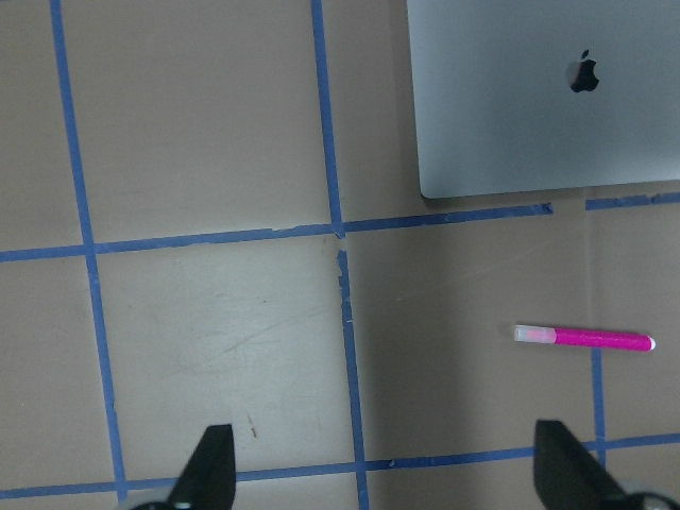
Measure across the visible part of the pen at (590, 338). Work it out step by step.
Actual size ≈ 13.7 cm
Edges: (513, 332), (654, 343)
Apparent size = √((654 − 513)² + (343 − 332)²) = 141 px
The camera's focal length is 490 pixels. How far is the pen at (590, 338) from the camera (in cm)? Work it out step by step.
Depth = focal length × actual size / apparent size = 490 × 13.7 / 141 = 47.6 cm
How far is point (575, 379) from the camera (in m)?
0.490
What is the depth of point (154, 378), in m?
0.491
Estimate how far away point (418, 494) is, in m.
0.501
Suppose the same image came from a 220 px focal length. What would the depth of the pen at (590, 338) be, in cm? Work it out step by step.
Depth = focal length × actual size / apparent size = 220 × 13.7 / 141 = 21.4 cm
